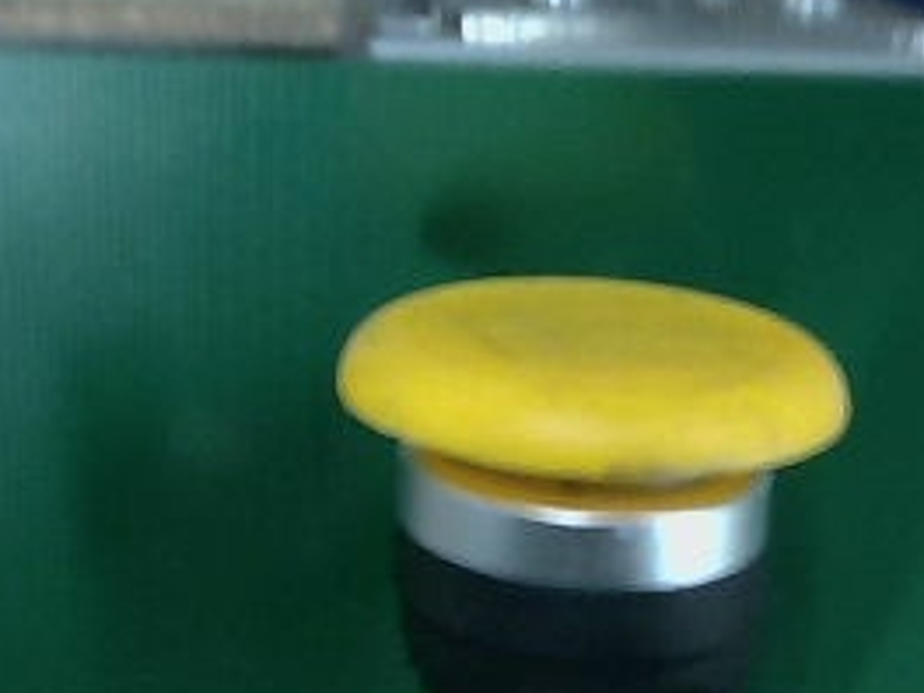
(1) Please tell me how long the yellow button is.
[1] 15.9 cm
[2] 4.3 cm
[3] 2.3 cm
[4] 8.3 cm
Solution: [2]
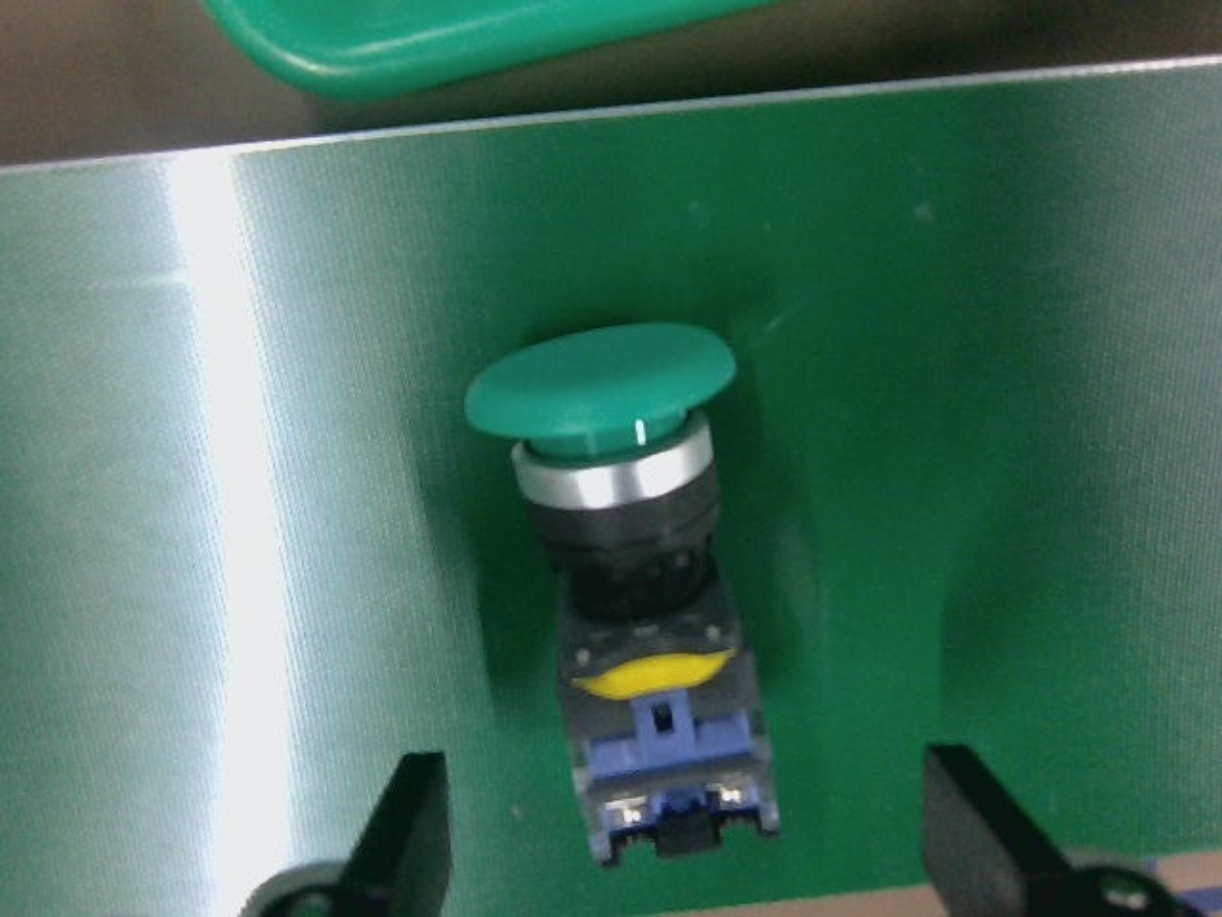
(2) Please tell me how long the green-capped button is.
[1] 6.9 cm
[2] 4.0 cm
[3] 11.9 cm
[4] 2.3 cm
Solution: [2]
